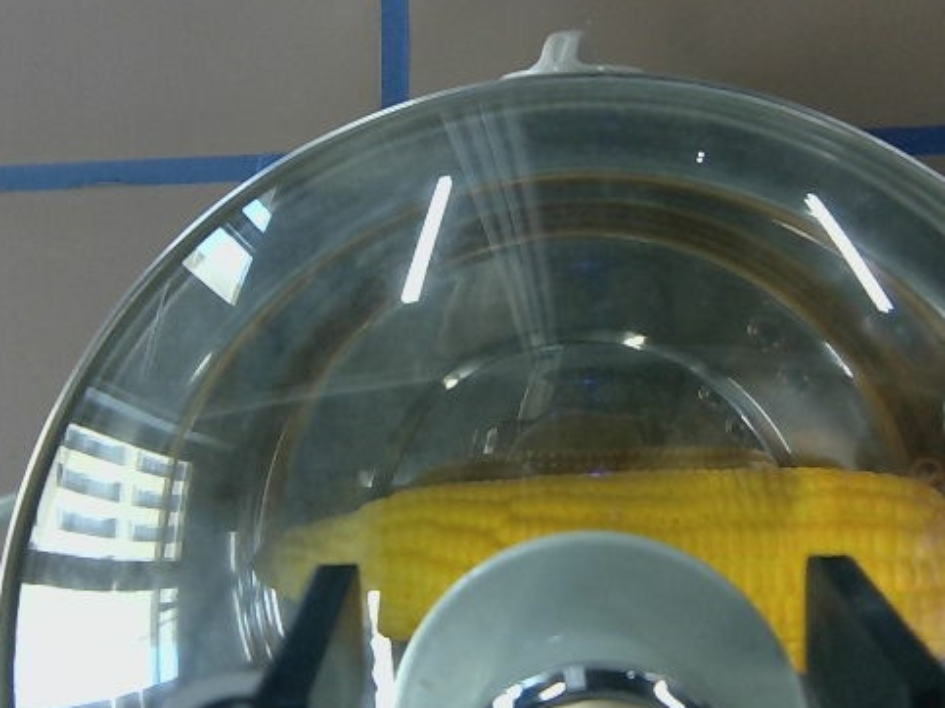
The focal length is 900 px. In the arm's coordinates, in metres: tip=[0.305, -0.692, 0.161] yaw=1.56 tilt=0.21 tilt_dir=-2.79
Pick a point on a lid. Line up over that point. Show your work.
Lid: pixel (503, 290)
Going straight down, the gripper lands at: (579, 593)
Gap right in the picture ≈ -0.020 m
Gap up in the picture ≈ 0.060 m
Picture right, in the arm's axes = (cos(yaw), sin(yaw)) = (cos(1.56), sin(1.56)) = (0.011, 1.000)
Picture up, in the arm's axes = (-sin(yaw), cos(yaw)) = (-1.000, 0.011)
Move = gap right · picture right + gap up · picture up = -0.020 · (0.011, 1.000) + 0.060 · (-1.000, 0.011) = (-0.060, -0.019) m
Target = tip + move = (0.305, -0.692) + (-0.060, -0.019) = (0.245, -0.711) m
Length of the move = √((-0.060)² + (-0.019)²) = 0.063 m
Lined up before moving (within 0.02 m)? 0.063 ≥ 0.02, so no
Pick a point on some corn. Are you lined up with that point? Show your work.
Corn: pixel (752, 523)
Going straight down, the gripper lands at: (579, 593)
Gap right in the picture ≈ 0.041 m
Gap up in the picture ≈ 0.001 m
Picture right, in the arm's axes = (cos(yaw), sin(yaw)) = (cos(1.56), sin(1.56)) = (0.011, 1.000)
Picture up, in the arm's axes = (-sin(yaw), cos(yaw)) = (-1.000, 0.011)
Move = gap right · picture right + gap up · picture up = 0.041 · (0.011, 1.000) + 0.001 · (-1.000, 0.011) = (-0.001, 0.041) m
Target = tip + move = (0.305, -0.692) + (-0.001, 0.041) = (0.304, -0.651) m
Length of the move = √((-0.001)² + 0.041²) = 0.041 m
Lined up (within 0.02 m)? 0.041 ≥ 0.02, so no
